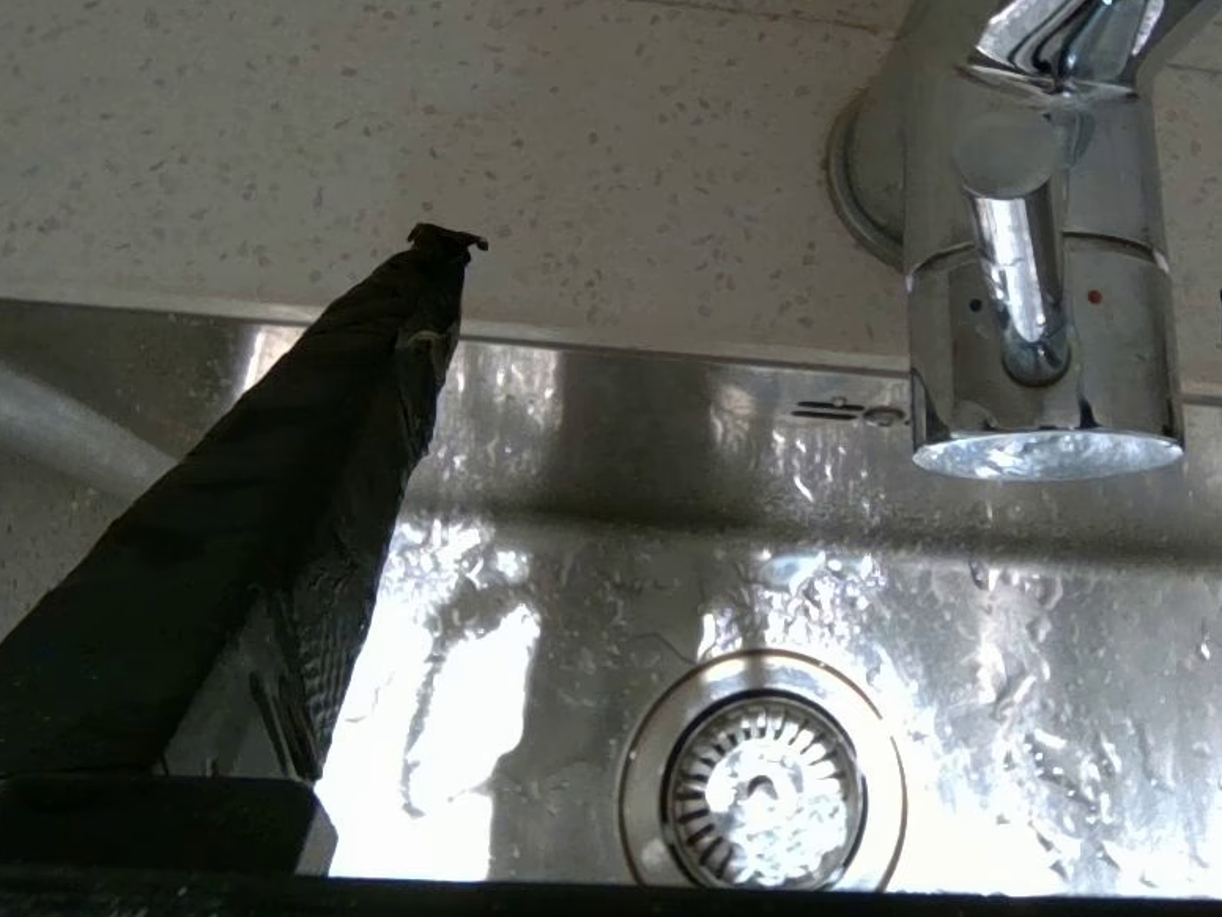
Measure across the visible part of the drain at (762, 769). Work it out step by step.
True size ≈ 11.0 cm
Edge pixels: (624, 766), (902, 773)
Apparent size = √((902 − 624)² + (773 − 766)²) = 278 px
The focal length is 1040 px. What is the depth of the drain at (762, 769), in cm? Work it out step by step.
Depth = focal length × true size ÷ apparent size = 1040 × 11.0 ÷ 278 = 41.2 cm
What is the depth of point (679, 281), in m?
0.25
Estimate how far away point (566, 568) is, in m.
0.42
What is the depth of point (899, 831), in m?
0.41
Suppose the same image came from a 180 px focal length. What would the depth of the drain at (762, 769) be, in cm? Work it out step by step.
Depth = focal length × true size ÷ apparent size = 180 × 11.0 ÷ 278 = 7.1 cm
